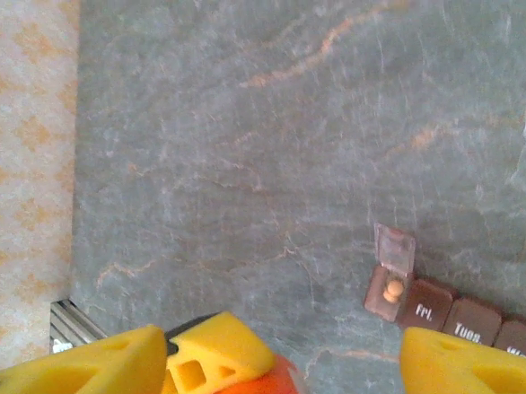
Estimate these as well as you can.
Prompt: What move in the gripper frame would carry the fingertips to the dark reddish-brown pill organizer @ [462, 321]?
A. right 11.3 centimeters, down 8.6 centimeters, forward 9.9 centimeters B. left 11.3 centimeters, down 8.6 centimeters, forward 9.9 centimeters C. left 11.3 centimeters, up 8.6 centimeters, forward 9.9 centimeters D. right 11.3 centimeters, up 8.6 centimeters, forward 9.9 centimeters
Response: A. right 11.3 centimeters, down 8.6 centimeters, forward 9.9 centimeters

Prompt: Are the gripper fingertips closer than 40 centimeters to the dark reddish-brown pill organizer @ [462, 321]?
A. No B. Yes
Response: B. Yes

